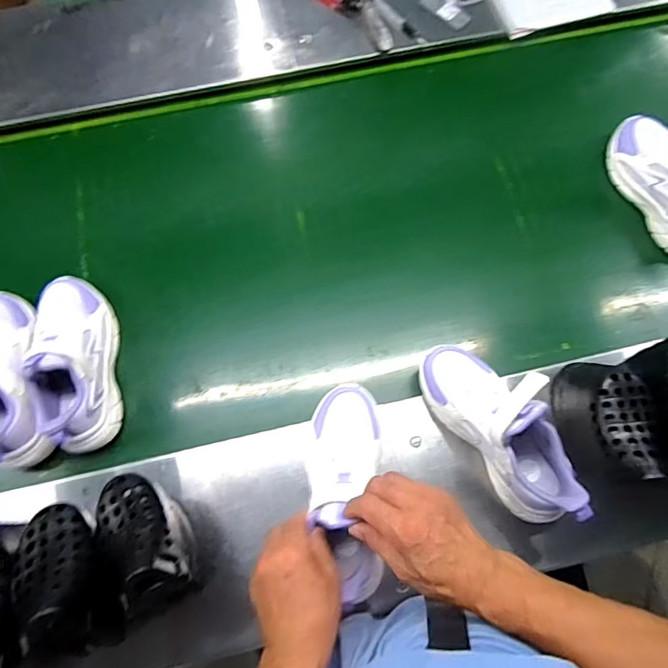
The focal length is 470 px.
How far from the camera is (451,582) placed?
15.38 inches

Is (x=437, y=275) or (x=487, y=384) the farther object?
(x=437, y=275)

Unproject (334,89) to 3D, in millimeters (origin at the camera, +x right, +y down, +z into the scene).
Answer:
(0, -398, 768)

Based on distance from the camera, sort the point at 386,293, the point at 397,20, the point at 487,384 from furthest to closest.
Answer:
the point at 397,20 → the point at 386,293 → the point at 487,384

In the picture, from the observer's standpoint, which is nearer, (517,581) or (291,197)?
(517,581)

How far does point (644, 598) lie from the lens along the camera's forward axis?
111.3cm

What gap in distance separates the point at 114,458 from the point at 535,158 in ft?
2.531

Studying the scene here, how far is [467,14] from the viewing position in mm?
812

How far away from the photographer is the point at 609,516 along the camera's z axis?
23.64 inches

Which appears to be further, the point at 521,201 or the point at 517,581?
the point at 521,201

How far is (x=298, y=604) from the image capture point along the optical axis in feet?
1.337

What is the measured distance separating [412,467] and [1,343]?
55.0 cm

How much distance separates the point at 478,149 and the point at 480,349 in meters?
0.336

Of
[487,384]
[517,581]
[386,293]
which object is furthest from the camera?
[386,293]

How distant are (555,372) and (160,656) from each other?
0.592 meters

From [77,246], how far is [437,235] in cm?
55.6

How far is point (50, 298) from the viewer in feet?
2.093

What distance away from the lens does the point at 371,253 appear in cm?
74.0

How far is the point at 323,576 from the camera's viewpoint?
16.82 inches

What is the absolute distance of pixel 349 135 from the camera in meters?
0.761

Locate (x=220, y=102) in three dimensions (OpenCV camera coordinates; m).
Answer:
(-0.185, -0.377, 0.767)

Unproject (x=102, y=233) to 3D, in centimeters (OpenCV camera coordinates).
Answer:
(-35.6, -15.5, 72.4)

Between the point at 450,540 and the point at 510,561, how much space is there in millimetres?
53
